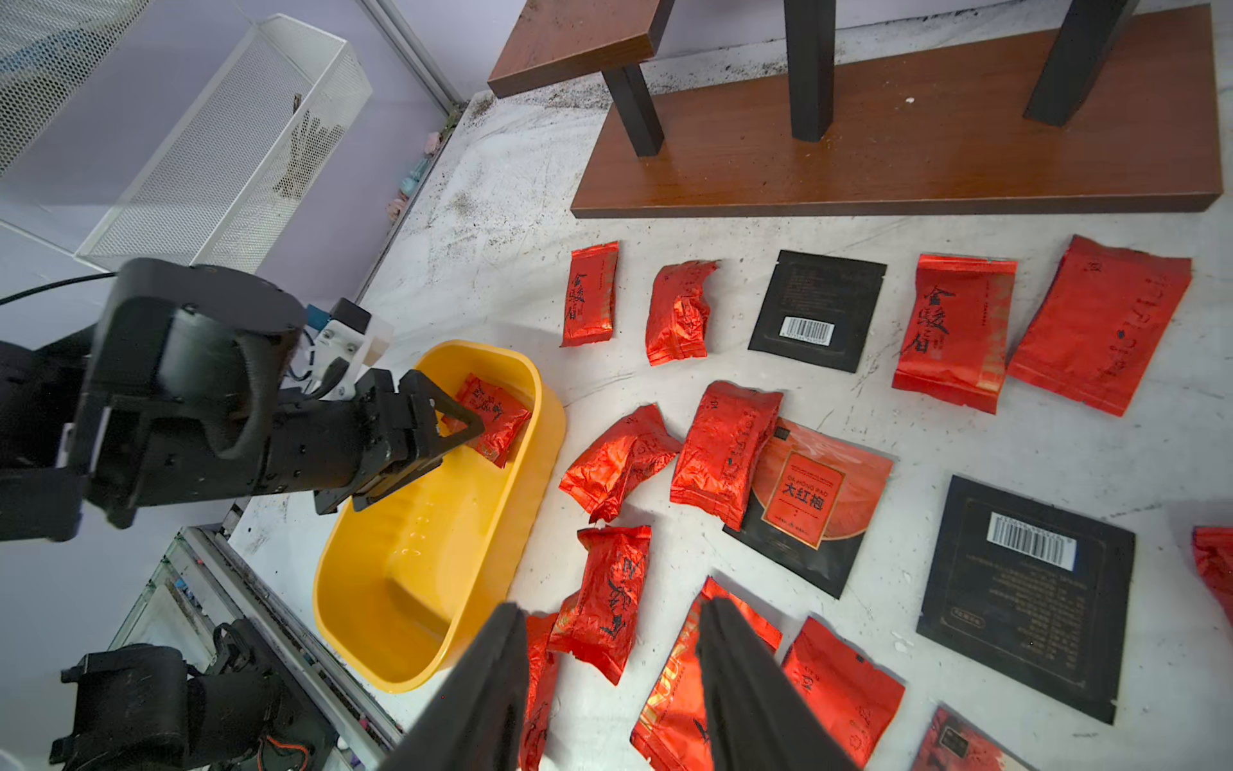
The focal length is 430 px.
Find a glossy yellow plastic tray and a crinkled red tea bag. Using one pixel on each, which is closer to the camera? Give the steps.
Glossy yellow plastic tray: at (421, 558), depth ≈ 40.5 cm
Crinkled red tea bag: at (636, 448), depth ≈ 32.1 cm
Depths: 32.1 < 40.5
Closer to the camera: crinkled red tea bag
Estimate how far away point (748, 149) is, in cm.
40.8
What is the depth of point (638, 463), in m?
0.319
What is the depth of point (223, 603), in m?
0.497
